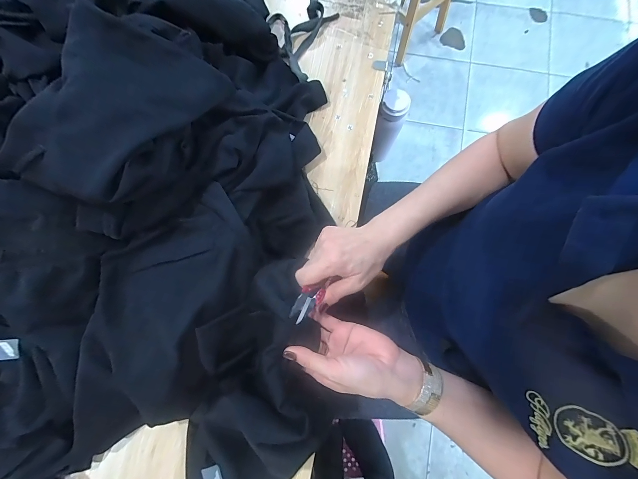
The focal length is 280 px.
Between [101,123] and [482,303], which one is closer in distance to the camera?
[482,303]

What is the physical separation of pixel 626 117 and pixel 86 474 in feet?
2.382

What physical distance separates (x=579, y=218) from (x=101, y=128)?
43.3 cm

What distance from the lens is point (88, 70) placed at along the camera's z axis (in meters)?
0.318

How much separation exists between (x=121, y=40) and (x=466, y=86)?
151.8cm

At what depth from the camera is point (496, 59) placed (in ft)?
4.655

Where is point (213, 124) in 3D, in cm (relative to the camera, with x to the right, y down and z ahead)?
(-16.5, -17.9, 43.9)

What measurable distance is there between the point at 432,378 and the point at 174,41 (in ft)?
1.730

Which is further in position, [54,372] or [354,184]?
[354,184]

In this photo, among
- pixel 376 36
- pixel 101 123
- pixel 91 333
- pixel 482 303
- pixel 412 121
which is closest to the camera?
pixel 482 303

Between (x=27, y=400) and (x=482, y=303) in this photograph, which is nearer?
(x=482, y=303)

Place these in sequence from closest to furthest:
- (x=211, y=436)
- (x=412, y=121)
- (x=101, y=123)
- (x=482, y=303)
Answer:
(x=482, y=303) → (x=101, y=123) → (x=211, y=436) → (x=412, y=121)

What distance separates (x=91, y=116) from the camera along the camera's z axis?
1.012 feet

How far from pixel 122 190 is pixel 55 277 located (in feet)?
0.435

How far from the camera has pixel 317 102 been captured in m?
0.520

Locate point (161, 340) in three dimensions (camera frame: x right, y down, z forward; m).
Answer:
(-0.198, 0.126, 0.353)

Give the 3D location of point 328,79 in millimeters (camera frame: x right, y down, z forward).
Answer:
(18, -311, 548)

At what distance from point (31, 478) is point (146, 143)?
0.486m

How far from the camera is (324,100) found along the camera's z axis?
53.1 centimetres

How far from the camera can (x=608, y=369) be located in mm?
177

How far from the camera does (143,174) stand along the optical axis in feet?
1.105

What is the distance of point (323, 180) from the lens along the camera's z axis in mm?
513

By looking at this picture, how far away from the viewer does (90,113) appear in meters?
0.309
